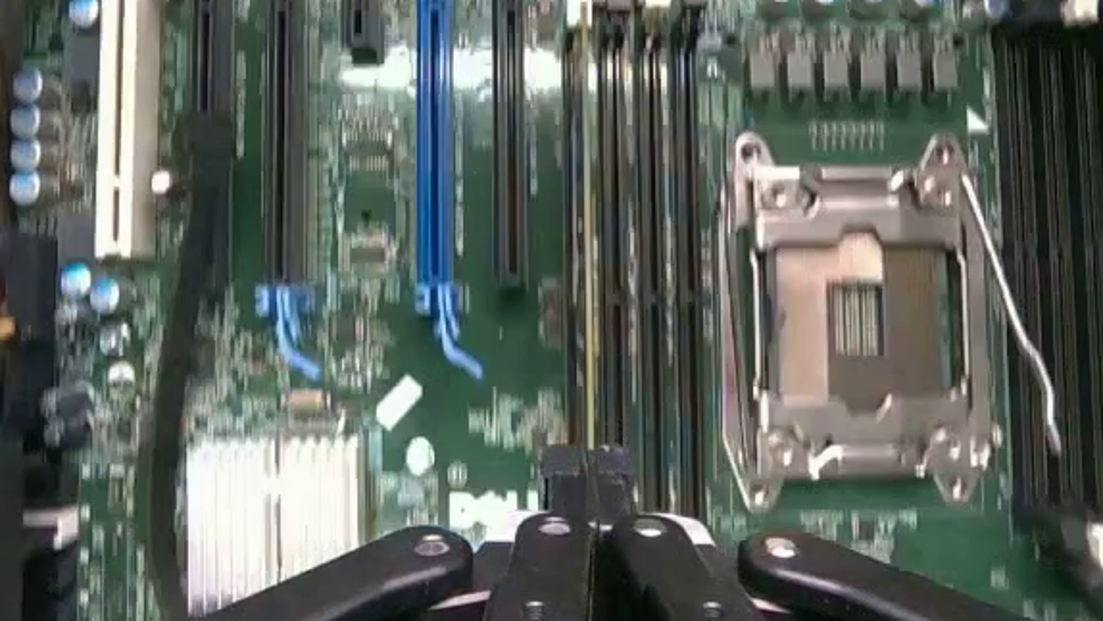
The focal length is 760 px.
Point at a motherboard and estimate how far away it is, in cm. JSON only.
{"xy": [625, 125], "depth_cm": 21.1}
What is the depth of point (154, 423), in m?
0.20
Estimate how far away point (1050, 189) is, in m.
0.21
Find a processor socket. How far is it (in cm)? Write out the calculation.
Position in the image: (852, 266)
Opposite edges: (847, 166), (859, 477)
Span in pixels = sqrt((859 - 847)^2 + (477 - 166)^2) = 311 px
True span ≈ 8.5 cm
Distance = focal length * true span / span in pixels = 760 * 8.5 / 311 = 20.8 cm
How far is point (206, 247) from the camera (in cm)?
19.5
